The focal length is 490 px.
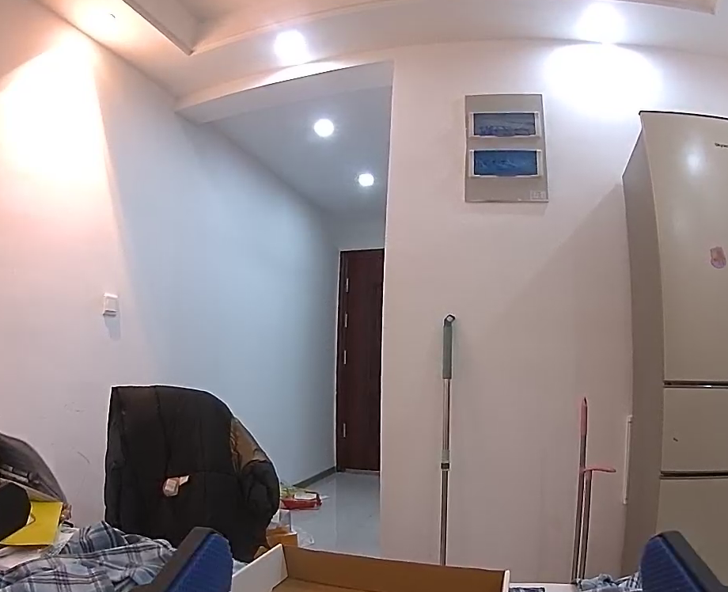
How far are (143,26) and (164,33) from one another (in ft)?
0.37

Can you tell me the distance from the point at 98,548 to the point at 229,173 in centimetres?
293.4

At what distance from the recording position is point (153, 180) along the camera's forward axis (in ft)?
7.88

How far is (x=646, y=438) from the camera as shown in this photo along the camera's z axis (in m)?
1.27

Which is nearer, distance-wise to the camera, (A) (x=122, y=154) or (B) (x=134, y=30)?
(B) (x=134, y=30)

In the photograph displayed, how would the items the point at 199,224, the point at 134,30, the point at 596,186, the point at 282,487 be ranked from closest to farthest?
the point at 596,186, the point at 134,30, the point at 199,224, the point at 282,487

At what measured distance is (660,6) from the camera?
1.49m

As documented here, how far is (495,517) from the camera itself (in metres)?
1.60

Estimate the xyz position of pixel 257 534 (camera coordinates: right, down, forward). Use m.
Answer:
(-0.398, 0.813, 1.535)

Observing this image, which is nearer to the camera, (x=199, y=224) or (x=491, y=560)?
(x=491, y=560)

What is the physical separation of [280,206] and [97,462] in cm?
246.5

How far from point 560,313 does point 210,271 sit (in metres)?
2.08

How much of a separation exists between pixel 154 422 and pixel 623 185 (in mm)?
1919

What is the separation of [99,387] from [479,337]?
1683 mm

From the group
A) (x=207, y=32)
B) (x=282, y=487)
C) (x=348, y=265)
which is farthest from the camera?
(x=348, y=265)

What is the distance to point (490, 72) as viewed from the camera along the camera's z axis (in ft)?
6.42

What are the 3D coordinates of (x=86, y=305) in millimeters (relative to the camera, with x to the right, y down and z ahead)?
(-1252, -15, 1945)

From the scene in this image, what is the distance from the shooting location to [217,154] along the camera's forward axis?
2.98 m

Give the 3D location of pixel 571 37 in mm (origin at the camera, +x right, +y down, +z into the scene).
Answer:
(873, -1233, 1860)

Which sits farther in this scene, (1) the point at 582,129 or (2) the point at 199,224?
(2) the point at 199,224

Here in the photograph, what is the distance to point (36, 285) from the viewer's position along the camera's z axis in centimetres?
166.5

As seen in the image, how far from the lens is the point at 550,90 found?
1.85 metres

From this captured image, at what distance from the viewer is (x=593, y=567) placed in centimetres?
142.8
